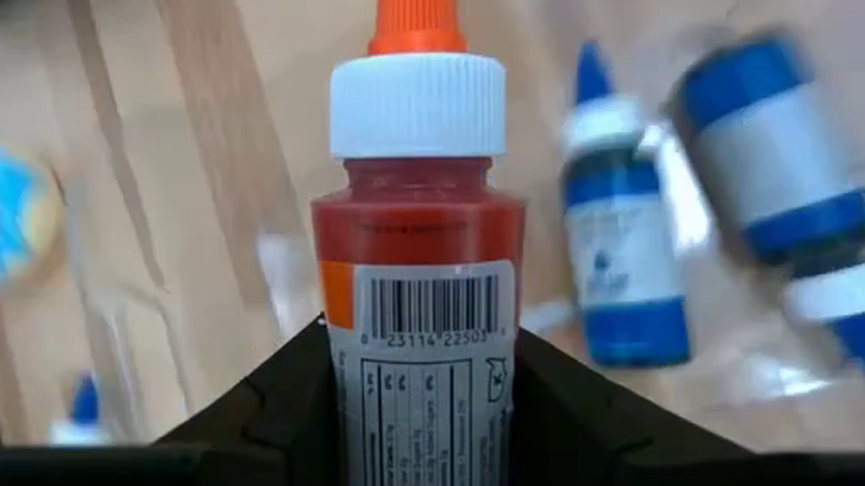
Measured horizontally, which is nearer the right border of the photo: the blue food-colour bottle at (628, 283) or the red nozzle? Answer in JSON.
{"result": "the blue food-colour bottle"}
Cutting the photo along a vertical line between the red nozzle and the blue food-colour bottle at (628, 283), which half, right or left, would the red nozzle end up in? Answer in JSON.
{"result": "left"}
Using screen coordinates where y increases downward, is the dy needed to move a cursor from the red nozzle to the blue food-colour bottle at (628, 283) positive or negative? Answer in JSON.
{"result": "positive"}
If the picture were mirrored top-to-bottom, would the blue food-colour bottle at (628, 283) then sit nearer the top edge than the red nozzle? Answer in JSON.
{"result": "yes"}
